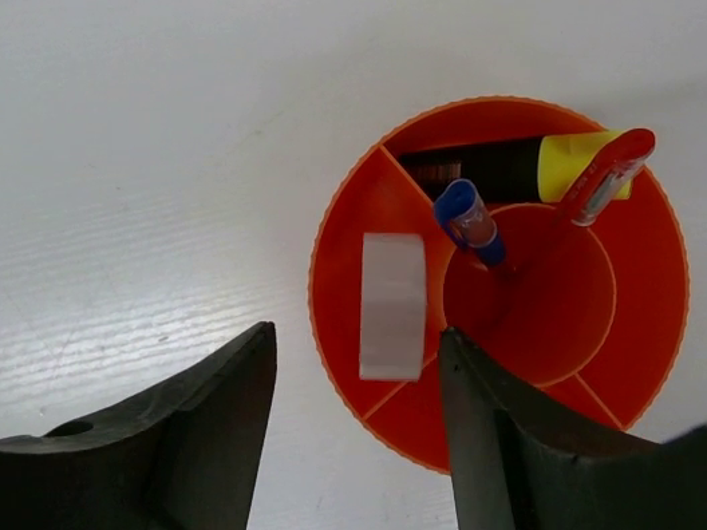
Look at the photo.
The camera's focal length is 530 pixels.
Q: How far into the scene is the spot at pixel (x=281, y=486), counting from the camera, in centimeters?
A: About 28.8 cm.
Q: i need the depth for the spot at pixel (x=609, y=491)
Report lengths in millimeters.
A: About 46 mm.
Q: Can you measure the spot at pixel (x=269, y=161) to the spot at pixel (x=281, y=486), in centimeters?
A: About 17.8 cm.
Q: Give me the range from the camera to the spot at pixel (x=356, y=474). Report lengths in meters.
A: About 0.290 m.
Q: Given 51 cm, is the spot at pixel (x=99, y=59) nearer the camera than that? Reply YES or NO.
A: YES.
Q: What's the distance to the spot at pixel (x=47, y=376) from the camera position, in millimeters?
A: About 282 mm.
